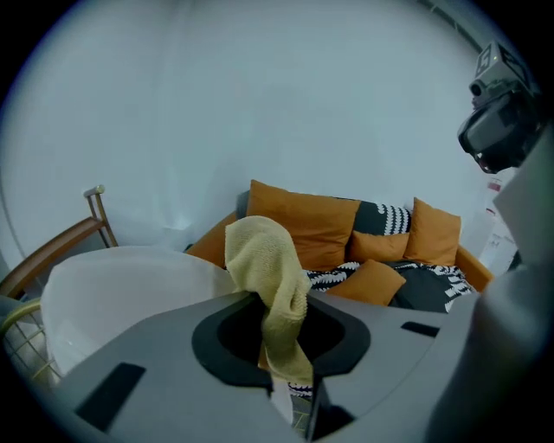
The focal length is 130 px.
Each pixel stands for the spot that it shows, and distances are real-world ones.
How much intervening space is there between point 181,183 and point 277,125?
28.72 inches

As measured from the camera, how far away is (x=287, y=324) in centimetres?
7.4

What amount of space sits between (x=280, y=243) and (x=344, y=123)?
0.784m

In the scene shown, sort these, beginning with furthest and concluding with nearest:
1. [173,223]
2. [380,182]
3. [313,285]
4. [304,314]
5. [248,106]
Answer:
1. [173,223]
2. [380,182]
3. [248,106]
4. [313,285]
5. [304,314]

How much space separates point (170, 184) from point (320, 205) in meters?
1.007

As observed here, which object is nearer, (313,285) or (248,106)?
(313,285)

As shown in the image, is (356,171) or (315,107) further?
(356,171)

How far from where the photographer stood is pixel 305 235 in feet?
1.815

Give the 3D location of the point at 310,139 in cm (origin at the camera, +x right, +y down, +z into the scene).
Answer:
(17.7, -43.1, 60.4)

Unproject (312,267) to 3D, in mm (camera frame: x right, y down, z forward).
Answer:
(163, 205, 553)

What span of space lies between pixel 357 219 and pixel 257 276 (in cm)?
70.9

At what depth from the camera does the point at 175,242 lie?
912 mm

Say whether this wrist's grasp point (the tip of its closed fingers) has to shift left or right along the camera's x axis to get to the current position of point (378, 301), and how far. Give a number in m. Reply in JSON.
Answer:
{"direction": "right", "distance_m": 0.295}

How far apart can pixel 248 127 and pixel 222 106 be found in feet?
0.689

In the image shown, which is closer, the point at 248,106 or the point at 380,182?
the point at 248,106

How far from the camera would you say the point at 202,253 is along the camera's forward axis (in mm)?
414

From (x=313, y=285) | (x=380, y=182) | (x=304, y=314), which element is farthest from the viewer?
(x=380, y=182)

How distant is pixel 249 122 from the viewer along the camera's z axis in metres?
0.590

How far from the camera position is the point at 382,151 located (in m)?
0.572

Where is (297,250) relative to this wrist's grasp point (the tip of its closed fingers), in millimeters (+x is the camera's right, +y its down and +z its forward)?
(84, 72, 451)

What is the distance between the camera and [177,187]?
78.1 centimetres

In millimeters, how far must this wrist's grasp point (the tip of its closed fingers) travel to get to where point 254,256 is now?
41

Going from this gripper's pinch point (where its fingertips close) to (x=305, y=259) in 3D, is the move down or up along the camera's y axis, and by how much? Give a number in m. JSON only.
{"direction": "down", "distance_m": 0.110}

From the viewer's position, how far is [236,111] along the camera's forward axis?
56.6 centimetres

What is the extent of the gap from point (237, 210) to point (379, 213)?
2.652 ft

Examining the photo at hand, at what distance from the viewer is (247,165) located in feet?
2.268

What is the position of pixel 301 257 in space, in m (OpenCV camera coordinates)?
(0.111, 0.156, 0.556)
